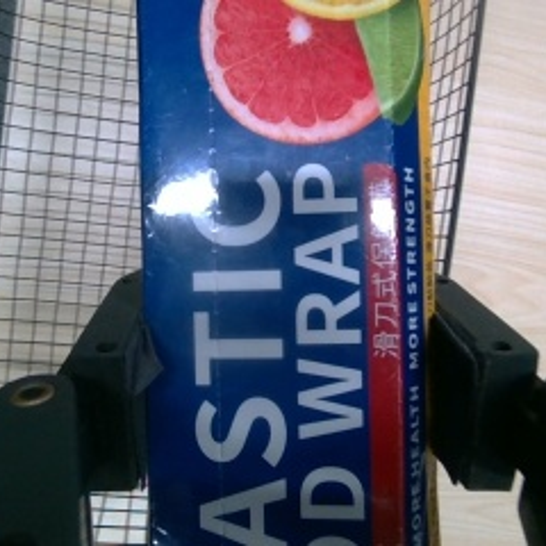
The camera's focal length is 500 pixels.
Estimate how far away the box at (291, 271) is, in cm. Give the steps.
Physical size ~ 4.5 cm
Endpoints: (145, 274), (422, 270)
Size in the image = sqrt((422 - 145)**2 + (274 - 270)**2) = 277 px
Distance from the camera = focal length * physical size / size in the image = 500 * 4.5 / 277 = 8.1 cm
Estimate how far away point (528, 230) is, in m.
0.380
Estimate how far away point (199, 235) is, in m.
0.082
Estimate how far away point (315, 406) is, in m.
0.080
